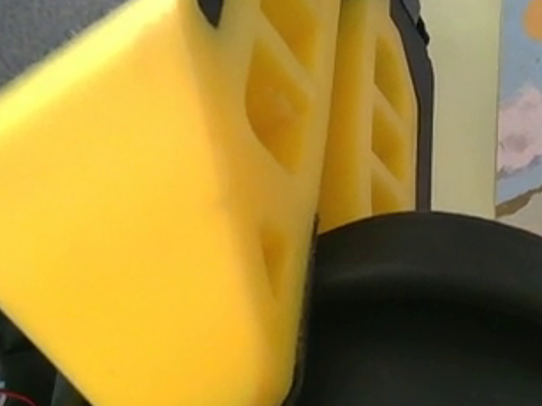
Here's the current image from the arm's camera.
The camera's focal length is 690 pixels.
- I want to know how far point x=263, y=46 is from the camera. Measure in metres. A rough figure will do. Leave out the unit.
= 0.07
- Please report the distance between the lens and point x=314, y=213. Measure in metres. A rough figure will do. Leave out the unit.
= 0.07
- Between point x=451, y=115 and point x=261, y=213, which is nearer the lens?
= point x=261, y=213
- Need depth of point x=247, y=357 from the camera. Measure in metres. A rough figure will do. Leave out the unit.
= 0.06
- What depth would a depth sensor at the camera report for point x=433, y=238? Measure in metres. A rough figure will do. Leave out the unit.
= 0.07
- Tell me the distance from the viewpoint to point x=268, y=204. Measure in metres. A rough figure will do. Leave out the unit.
= 0.06
